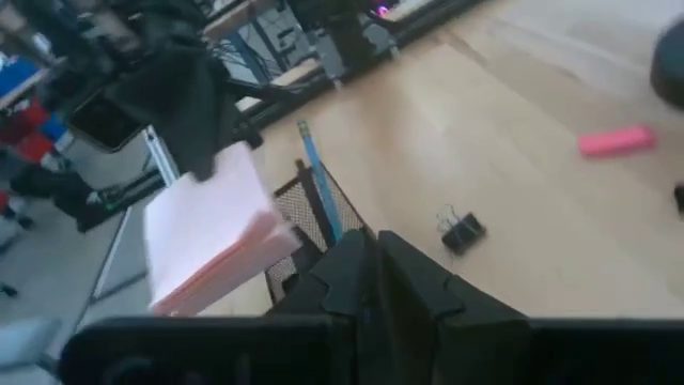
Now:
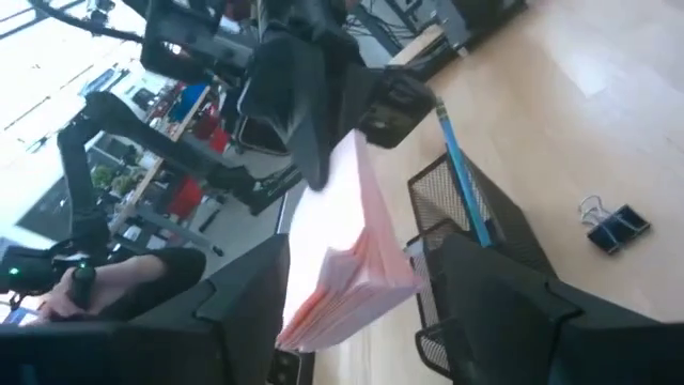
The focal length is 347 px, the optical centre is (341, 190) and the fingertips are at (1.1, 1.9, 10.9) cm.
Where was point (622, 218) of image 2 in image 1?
[467, 223]
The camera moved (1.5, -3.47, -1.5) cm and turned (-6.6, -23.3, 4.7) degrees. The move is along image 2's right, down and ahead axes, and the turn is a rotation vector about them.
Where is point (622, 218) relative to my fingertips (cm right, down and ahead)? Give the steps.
Match in image 1: (467, 223)
Lens distortion: small
Without the rotation = (467, 223) rotated by (6.6, 23.3, -4.7) degrees = (668, 166)
Shift in y = 166 - 218 = -52 px
Pixels from centre = 166 - 190 = -24 px
Depth = (focal length * move down - pixels from centre * move ahead) / shift = (347 * (-3.47) - (-24) * (-1.5)) / (-52) = (-1204.09 - 36) / (-52) = -1240.09 / (-52) = 23.8 cm
Right of the camera ~ 19.6 cm
Down from the camera ~ 1.9 cm
From the fingertips = (right, down, depth) - fingertips = (19.6, 1.9, 23.8) - (1.1, 1.9, 10.9) = (18.5, 0.0, 12.9) cm
Would the fingertips close on that exact spot? no
